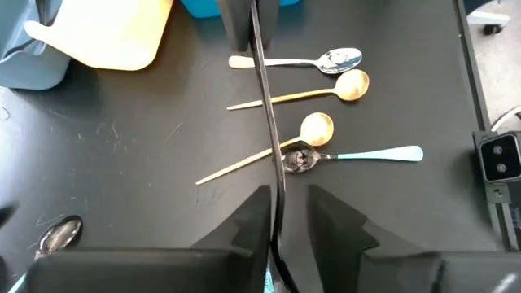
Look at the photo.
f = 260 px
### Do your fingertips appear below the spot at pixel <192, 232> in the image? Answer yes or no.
No.

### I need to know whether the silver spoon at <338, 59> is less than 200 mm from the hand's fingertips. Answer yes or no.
No.

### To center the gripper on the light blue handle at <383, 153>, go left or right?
Right.

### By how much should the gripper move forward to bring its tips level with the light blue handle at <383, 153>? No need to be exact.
0.18 m.

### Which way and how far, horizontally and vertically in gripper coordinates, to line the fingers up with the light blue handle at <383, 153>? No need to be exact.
Right: 0.12 m; down: 0.05 m.

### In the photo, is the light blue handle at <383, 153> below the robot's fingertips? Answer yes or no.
No.

